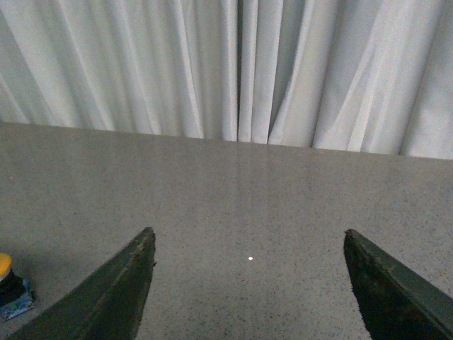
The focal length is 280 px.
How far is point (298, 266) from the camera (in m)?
0.367
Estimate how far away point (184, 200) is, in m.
0.495
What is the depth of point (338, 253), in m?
0.384
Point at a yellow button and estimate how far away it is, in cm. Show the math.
Position in the image: (5, 258)
Opposite edges: (6, 253), (6, 272)
Span in pixels = 272 - 253 = 19 px
Real span ≈ 2.1 cm
Depth = focal length * real span / span in pixels = 280 * 2.1 / 19 = 30.9 cm
